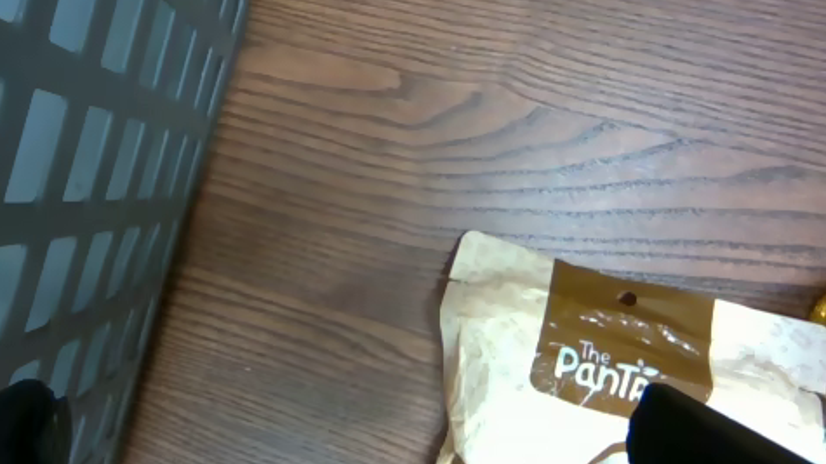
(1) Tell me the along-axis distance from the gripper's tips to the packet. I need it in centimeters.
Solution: 12.3 cm.
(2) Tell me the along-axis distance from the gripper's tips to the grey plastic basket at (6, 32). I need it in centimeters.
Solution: 6.2 cm.
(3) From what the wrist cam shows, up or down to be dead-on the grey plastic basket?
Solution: Up.
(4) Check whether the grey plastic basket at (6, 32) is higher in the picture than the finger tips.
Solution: Yes.
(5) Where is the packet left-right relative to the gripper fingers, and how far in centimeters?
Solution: Right 10.0 cm.
